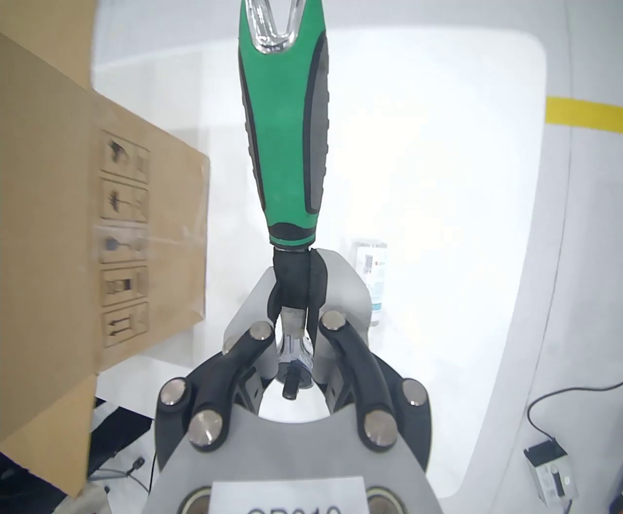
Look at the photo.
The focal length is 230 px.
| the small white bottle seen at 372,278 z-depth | 25.7 centimetres |
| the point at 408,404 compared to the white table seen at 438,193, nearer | the point at 408,404 |
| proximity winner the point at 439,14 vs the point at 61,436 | the point at 61,436 |
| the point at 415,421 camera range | 6.2 centimetres |
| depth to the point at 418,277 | 28.2 centimetres |
